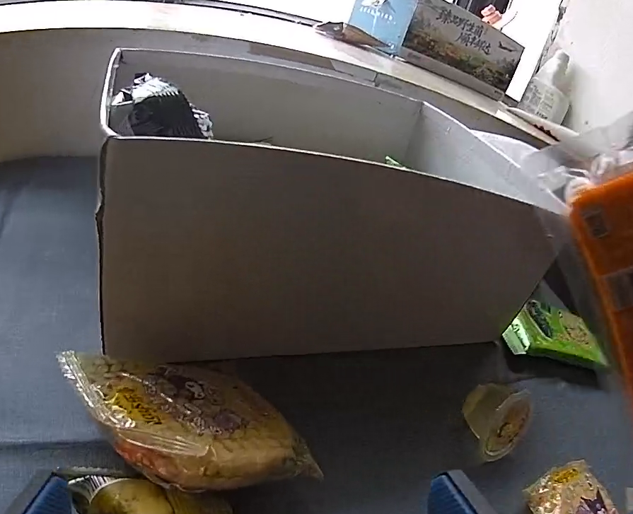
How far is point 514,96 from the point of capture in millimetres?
953

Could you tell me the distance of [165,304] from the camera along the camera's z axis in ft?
0.603

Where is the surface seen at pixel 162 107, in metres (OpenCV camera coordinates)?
(-0.074, -0.078, 0.202)

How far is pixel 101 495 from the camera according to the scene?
116 millimetres

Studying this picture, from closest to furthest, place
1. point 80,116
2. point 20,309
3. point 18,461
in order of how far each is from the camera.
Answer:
1. point 18,461
2. point 20,309
3. point 80,116

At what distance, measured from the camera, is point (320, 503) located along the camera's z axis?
0.172m

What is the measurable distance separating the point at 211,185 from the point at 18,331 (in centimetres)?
13.8

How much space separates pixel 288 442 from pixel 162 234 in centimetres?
9.6

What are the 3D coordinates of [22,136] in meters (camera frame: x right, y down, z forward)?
(-0.270, -0.131, 0.337)

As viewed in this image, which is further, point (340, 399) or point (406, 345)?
point (406, 345)

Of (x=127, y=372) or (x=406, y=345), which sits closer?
(x=127, y=372)

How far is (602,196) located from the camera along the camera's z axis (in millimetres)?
122

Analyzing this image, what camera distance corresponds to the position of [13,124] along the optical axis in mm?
326

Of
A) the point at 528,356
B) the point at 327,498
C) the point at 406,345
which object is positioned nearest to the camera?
the point at 327,498

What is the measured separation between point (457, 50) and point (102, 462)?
0.897m

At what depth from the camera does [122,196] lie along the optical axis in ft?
0.480

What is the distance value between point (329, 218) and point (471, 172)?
0.729ft

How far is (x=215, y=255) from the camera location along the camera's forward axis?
178mm

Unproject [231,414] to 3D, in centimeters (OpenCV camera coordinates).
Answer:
(-3.3, 6.1, 16.0)

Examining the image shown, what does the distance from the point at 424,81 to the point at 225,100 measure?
30.8cm

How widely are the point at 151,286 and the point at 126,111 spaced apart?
0.104 meters

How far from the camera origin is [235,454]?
13.8 cm

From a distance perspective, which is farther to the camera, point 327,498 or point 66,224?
point 66,224
